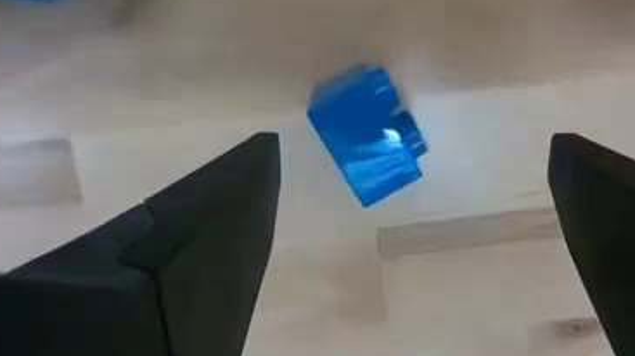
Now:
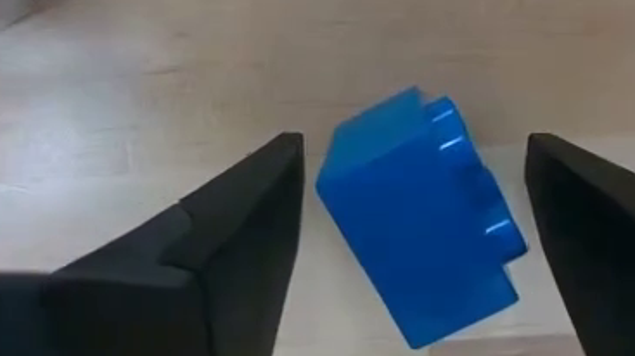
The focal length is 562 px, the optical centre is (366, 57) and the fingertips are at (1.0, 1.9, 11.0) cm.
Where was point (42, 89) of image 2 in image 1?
[122, 71]
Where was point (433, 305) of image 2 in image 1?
[375, 182]
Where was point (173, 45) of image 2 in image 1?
[208, 40]
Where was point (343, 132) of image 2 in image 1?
[319, 89]
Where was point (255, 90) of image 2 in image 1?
[261, 67]
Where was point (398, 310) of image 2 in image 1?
[356, 181]
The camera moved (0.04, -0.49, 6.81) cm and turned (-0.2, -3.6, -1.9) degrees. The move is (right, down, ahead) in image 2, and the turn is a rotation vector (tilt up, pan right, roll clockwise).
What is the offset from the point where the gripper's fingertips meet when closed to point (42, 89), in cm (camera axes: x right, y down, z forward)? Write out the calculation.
Same point in image 1: (122, 71)
Lens distortion: small
Without the rotation = (122, 71) rotated by (0.2, 3.6, 1.9) degrees = (163, 61)
Parallax in x = 163 - 42 = 121 px
Pixels from centre = 163 - 366 = -203 px
Depth = (focal length * move right - pixels from centre * move ahead) / parallax = (562 * 0.04 - (-203) * 6.81) / 121 = (22.48 - (-1382.43)) / 121 = 1404.91 / 121 = 11.6 cm
Right of the camera = (x - centre x) * depth / focal length = (42 - 366) * 11.6 / 562 = -6.7 cm
Down from the camera = (y - centre y) * depth / focal length = (89 - 57) * 11.6 / 562 = 0.7 cm
Offset = (right, down, depth) - fingertips = (-6.7, 0.7, 11.6) - (1.0, 1.9, 11.0) = (-7.7, -1.2, 0.6) cm
Is that point where the fingertips would close? no
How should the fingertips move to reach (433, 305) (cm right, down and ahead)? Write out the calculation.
Same point in image 1: (375, 182)
Lens distortion: small
Without the rotation = (375, 182) rotated by (0.2, 3.6, 1.9) degrees = (406, 181)
Parallax in y = 181 - 305 = -124 px
Pixels from centre = 181 - 57 = 124 px
Depth = (focal length * move down - pixels from centre * move ahead) / parallax = (562 * (-0.49) - 124 * 6.81) / (-124) = (-275.38 - 844.44) / (-124) = -1119.82 / (-124) = 9.0 cm
Right of the camera = (x - centre x) * depth / focal length = (433 - 366) * 9.0 / 562 = 1.1 cm
Down from the camera = (y - centre y) * depth / focal length = (305 - 57) * 9.0 / 562 = 4.0 cm
Offset = (right, down, depth) - fingertips = (1.1, 4.0, 9.0) - (1.0, 1.9, 11.0) = (0.1, 2.1, -2.0) cm
Is that point where the fingertips would close? maybe
